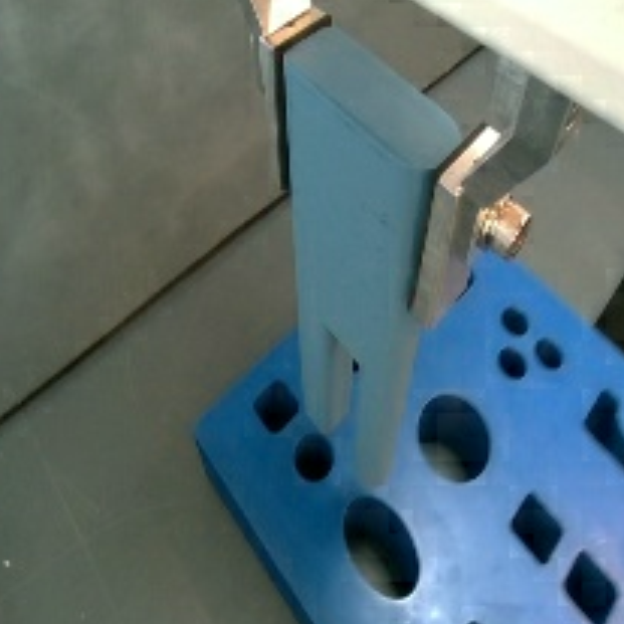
what depth is the spot at pixel (444, 447) at
Answer in centimeters. Roughly is fine. Leave out the unit.
=> 32
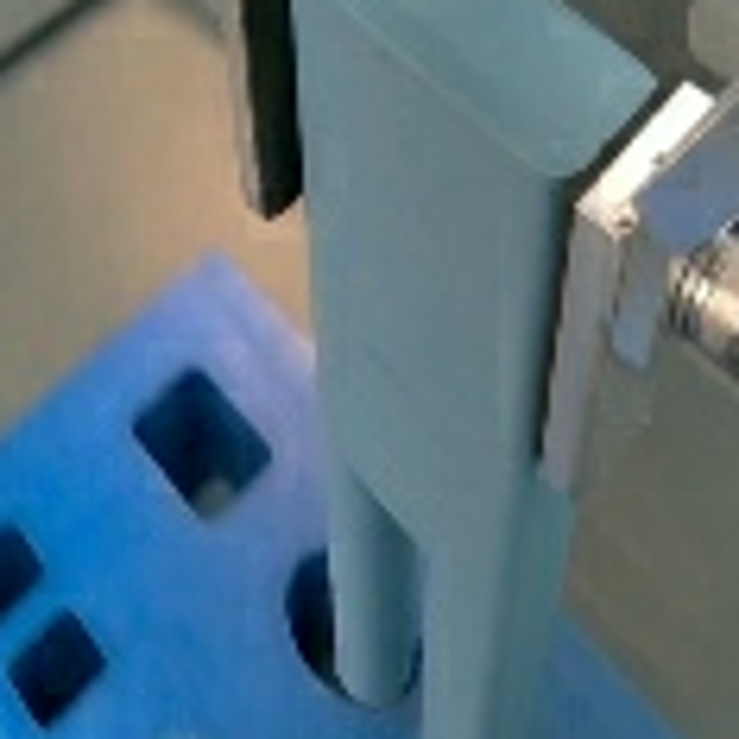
what depth is the spot at pixel (41, 476) at
Answer in centimeters. Roughly is fine. Leave out the unit.
=> 31
